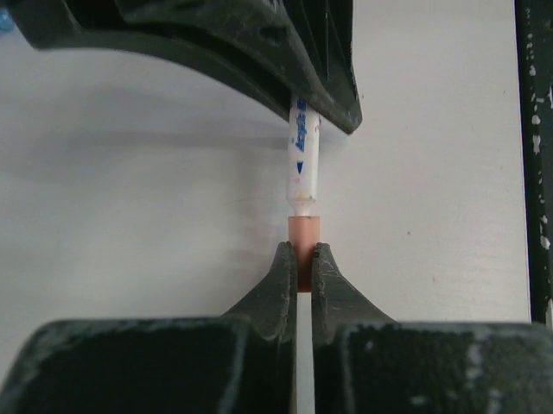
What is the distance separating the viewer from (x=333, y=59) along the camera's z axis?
0.15 metres

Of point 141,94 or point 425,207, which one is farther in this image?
point 141,94

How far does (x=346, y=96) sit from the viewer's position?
158 mm

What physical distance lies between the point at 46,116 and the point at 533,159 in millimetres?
265

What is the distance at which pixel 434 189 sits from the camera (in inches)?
6.67

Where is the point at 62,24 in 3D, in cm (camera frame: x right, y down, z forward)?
(-4.7, -4.0, 8.6)

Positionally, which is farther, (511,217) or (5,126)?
(5,126)

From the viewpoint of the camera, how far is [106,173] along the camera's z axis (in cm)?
20.2

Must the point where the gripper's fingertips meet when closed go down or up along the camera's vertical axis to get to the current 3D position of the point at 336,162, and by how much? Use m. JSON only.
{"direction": "up", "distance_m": 0.041}

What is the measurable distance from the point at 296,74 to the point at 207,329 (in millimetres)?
107

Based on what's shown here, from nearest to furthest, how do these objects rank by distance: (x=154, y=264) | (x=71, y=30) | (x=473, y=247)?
(x=71, y=30) → (x=473, y=247) → (x=154, y=264)

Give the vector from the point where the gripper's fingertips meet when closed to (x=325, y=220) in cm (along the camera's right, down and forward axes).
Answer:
(1.0, -1.2, 2.3)

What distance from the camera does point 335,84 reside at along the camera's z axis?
0.15 m

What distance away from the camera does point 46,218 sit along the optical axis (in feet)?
0.64

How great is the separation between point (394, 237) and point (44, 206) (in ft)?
0.57

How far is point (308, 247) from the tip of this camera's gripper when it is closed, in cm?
0.8

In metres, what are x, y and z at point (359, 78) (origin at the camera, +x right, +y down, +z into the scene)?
(0.047, -0.073, 0.205)

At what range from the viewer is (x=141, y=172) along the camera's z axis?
0.653 feet

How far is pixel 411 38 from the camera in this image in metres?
0.21

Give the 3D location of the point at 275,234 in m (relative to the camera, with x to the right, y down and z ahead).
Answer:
(0.000, 0.013, 0.173)

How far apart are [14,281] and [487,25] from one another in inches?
11.27

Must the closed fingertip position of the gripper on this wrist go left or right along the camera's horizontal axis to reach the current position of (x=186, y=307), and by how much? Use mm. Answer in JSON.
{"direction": "left", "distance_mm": 51}

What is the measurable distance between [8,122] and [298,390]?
0.23 m

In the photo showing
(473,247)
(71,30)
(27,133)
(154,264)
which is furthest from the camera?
(27,133)

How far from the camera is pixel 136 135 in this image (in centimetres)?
21.1

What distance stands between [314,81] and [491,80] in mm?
122

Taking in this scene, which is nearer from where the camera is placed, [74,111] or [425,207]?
[425,207]
